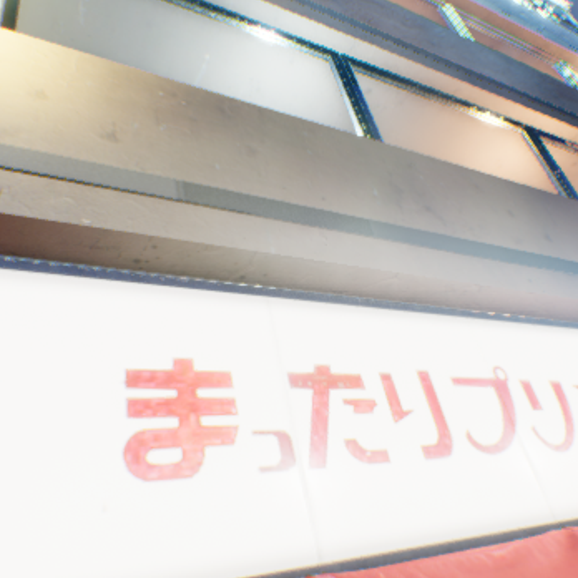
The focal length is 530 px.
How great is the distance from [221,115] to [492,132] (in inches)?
173

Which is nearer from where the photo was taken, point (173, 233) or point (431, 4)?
point (173, 233)

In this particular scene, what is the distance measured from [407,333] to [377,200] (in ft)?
3.20

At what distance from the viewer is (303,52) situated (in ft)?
17.3

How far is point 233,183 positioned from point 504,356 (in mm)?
2186

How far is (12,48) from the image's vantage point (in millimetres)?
3006

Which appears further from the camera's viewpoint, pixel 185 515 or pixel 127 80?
pixel 127 80

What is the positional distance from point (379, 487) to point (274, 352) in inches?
33.7

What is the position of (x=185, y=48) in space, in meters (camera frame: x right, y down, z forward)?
(-0.94, -2.22, 5.04)

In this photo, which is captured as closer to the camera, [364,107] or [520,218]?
[520,218]

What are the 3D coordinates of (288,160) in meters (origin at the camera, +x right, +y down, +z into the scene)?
(0.01, -0.84, 3.51)

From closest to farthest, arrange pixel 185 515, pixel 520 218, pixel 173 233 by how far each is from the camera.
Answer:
pixel 185 515 < pixel 173 233 < pixel 520 218

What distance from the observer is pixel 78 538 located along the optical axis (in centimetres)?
194

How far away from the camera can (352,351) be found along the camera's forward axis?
10.0 ft

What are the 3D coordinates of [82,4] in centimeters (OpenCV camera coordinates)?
(-170, -237, 459)

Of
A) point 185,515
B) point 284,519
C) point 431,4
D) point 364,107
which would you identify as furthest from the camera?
point 431,4

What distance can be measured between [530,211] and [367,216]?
6.67ft

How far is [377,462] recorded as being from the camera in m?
2.66

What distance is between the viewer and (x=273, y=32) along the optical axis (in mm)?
4964

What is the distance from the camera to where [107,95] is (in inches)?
123

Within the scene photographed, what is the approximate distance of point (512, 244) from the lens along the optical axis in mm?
4159

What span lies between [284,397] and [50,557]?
3.89ft

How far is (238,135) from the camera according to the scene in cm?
343
